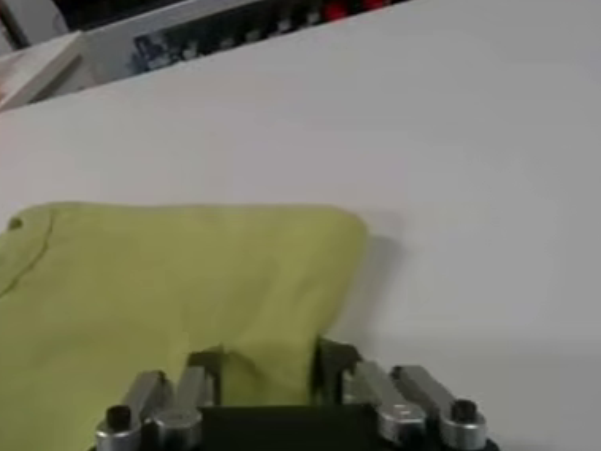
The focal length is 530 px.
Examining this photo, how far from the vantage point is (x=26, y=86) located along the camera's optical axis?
76.8cm

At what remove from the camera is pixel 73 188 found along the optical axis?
17.64 inches

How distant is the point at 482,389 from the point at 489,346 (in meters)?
0.02

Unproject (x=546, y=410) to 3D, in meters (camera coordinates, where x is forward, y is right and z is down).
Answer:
(0.197, 0.090, 0.068)

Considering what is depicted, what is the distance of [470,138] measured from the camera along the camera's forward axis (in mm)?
328

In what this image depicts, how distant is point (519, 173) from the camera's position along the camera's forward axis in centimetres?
29.3

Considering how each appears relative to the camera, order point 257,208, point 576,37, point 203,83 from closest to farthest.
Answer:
point 257,208 → point 576,37 → point 203,83

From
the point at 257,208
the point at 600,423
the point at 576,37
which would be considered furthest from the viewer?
the point at 576,37

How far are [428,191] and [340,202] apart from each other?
52 millimetres

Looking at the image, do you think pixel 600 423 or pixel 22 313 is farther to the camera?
pixel 22 313

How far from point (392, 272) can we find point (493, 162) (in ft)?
0.31

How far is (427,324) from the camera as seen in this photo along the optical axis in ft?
0.79

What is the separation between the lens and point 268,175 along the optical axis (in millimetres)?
367

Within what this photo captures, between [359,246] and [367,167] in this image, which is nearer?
[359,246]

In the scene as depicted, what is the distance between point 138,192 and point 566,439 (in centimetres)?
32.6

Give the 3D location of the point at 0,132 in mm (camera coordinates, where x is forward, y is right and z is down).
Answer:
(622, -369, -114)

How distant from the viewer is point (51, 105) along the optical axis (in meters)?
0.63

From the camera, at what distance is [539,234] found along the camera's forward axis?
0.26 metres

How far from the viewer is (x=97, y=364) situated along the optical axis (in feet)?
0.87

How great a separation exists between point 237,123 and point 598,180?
26.7cm

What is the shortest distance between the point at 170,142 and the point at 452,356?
1.035ft

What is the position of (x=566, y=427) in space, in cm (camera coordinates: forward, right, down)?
(19.1, 9.4, 7.2)
